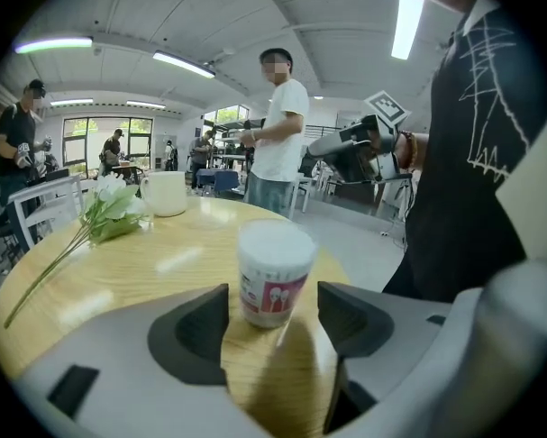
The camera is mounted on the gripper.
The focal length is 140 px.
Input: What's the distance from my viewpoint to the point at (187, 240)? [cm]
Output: approx. 19.8 cm
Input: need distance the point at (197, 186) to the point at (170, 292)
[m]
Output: approx. 3.897 m
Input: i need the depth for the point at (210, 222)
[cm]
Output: approx. 27.0 cm
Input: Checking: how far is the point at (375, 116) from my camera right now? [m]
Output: approx. 0.159 m
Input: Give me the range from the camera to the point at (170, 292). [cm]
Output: approx. 11.2 cm
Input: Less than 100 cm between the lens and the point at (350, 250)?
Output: no
